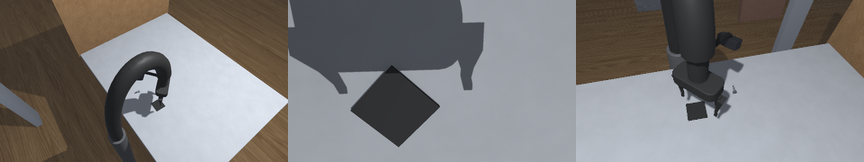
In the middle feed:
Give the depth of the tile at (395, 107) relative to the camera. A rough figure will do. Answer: 222 mm
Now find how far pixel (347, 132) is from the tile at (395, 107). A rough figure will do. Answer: 56 mm
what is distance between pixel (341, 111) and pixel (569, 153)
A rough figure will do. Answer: 232 mm
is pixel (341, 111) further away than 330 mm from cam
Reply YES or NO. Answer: NO
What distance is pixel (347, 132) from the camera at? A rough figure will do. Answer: 232 mm
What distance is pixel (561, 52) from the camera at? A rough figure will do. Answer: 211 mm
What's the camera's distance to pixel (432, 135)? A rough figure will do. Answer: 236 mm
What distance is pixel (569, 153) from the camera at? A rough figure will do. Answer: 246 mm
